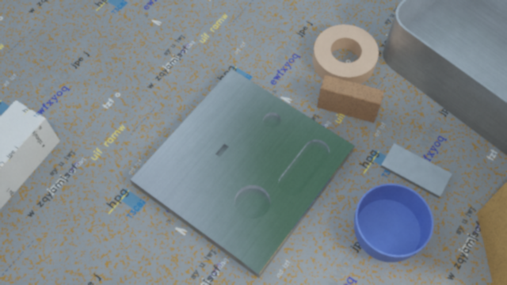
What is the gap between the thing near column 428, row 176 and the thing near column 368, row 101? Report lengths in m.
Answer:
0.030
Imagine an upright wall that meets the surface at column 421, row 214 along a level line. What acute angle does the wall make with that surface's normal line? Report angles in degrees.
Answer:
82
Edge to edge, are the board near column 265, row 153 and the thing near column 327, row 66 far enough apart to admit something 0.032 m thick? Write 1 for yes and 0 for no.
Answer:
1
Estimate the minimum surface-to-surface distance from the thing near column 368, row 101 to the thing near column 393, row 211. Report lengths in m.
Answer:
0.078
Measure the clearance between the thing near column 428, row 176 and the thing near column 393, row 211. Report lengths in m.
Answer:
0.022
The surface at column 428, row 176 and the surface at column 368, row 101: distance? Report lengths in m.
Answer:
0.090
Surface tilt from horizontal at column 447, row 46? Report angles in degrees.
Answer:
0
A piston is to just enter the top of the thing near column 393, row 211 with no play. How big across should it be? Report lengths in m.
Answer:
0.064
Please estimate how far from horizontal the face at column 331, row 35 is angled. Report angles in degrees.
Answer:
0
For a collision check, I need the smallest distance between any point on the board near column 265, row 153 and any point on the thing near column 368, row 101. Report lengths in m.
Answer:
0.020
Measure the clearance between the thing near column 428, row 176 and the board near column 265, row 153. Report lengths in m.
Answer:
0.030
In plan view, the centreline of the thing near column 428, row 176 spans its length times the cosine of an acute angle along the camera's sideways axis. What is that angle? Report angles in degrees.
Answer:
32
